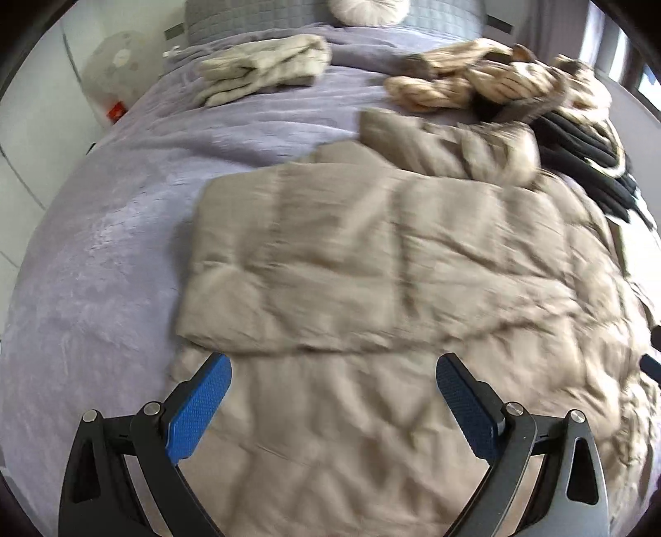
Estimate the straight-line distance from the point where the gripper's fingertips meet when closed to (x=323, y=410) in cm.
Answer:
4.9

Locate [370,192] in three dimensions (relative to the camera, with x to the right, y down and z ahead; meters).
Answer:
(0.030, -0.071, 0.191)

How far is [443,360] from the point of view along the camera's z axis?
10.2 centimetres

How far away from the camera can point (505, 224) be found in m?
0.18

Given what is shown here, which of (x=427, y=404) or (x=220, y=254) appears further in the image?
(x=220, y=254)

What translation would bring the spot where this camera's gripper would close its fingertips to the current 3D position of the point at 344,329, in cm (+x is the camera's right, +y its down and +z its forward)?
(0.8, -0.5, 2.8)

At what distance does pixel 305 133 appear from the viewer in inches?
12.25

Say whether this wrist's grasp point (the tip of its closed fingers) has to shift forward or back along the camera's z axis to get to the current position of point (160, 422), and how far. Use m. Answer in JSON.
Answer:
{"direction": "back", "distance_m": 0.074}

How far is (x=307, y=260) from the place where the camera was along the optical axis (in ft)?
0.59

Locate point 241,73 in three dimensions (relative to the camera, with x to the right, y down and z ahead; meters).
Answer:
(-0.200, -0.461, 0.396)

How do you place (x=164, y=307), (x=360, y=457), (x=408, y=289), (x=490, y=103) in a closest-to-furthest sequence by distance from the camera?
(x=360, y=457) < (x=408, y=289) < (x=164, y=307) < (x=490, y=103)

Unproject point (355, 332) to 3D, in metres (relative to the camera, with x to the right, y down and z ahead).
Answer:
(0.014, 0.031, 0.157)

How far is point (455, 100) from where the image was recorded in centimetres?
31.8

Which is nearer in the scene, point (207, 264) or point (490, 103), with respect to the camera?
point (207, 264)

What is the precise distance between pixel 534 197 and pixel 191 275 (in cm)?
33.6

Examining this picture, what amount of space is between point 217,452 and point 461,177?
0.32m

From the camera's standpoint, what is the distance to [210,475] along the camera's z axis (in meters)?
0.12

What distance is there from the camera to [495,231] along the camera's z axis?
7.08 inches

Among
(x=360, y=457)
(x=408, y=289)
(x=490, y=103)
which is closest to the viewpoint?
(x=360, y=457)

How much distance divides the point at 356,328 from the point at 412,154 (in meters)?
0.18

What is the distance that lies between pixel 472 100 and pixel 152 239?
55.3cm

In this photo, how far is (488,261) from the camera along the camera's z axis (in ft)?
0.56

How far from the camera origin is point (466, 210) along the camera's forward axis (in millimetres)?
188

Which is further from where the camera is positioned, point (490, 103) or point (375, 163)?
point (490, 103)

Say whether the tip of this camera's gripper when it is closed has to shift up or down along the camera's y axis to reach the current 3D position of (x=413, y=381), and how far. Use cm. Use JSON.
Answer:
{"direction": "down", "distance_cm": 2.9}

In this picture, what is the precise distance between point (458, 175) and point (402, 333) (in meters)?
0.17

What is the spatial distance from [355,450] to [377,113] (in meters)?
0.31
